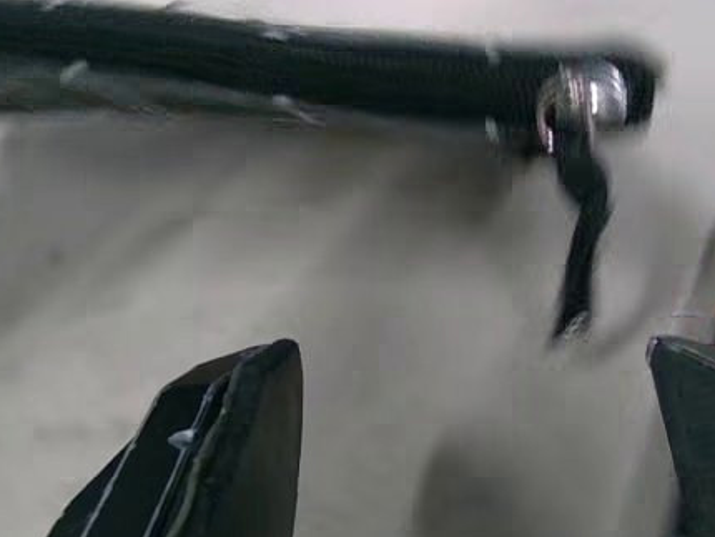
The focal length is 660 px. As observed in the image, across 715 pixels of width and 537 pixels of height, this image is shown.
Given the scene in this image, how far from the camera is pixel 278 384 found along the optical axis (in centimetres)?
8.3

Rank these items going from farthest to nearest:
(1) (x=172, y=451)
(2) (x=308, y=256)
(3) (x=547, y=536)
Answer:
(2) (x=308, y=256) → (3) (x=547, y=536) → (1) (x=172, y=451)

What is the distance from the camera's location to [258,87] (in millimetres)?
130

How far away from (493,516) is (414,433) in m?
0.024

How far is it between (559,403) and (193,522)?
0.104 meters

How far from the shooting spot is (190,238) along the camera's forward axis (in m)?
0.205

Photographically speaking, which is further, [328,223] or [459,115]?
[328,223]

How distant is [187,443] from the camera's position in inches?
2.63

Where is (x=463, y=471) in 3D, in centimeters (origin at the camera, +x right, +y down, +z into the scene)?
(2.2, 4.3, 13.6)

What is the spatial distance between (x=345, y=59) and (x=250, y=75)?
0.019 metres

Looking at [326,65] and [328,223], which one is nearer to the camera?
[326,65]

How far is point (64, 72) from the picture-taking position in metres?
0.138

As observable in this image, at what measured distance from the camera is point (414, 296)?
169mm

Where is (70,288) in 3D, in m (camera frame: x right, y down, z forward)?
(-0.086, 0.006, 0.201)

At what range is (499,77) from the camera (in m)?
0.125

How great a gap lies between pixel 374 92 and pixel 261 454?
0.078 metres

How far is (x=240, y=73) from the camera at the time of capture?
0.426 feet

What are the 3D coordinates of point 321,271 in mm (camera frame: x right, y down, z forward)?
(-10, 1, 183)

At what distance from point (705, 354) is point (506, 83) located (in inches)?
2.53

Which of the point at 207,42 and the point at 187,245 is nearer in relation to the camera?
the point at 207,42

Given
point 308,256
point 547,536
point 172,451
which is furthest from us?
point 308,256

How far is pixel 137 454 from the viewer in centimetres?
6.6

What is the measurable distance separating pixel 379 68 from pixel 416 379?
2.75 inches
